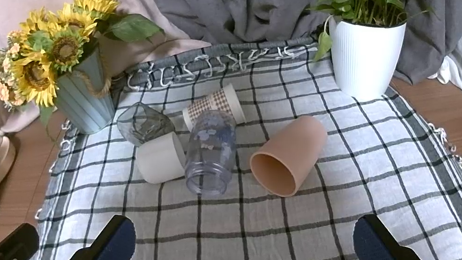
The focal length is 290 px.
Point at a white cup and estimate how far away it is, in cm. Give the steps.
Pixel: (161, 160)
Opposite edges: (153, 139), (170, 180)
Apparent size = √((170 - 153)² + (180 - 139)²) = 44 px
Real size ≈ 6.5 cm
Distance from the camera = focal length · real size / apparent size = 290 · 6.5 / 44 = 42.8 cm
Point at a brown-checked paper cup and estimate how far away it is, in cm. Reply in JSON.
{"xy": [212, 105], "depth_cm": 45.8}
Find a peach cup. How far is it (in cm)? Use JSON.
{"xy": [289, 161], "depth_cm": 34.3}
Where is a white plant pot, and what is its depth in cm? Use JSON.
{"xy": [368, 59], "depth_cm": 43.3}
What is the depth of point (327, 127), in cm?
46.6
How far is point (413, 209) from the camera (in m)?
0.330
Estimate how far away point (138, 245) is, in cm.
35.8
